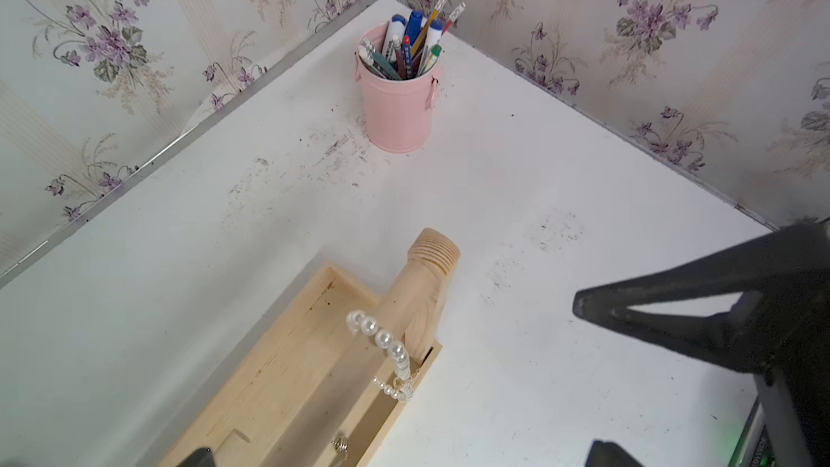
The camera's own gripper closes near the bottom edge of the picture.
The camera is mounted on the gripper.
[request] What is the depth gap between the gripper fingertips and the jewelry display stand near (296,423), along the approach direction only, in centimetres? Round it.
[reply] ~5 centimetres
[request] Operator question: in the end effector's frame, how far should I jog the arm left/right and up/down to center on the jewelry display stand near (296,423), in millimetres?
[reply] left by 46 millimetres; down by 43 millimetres
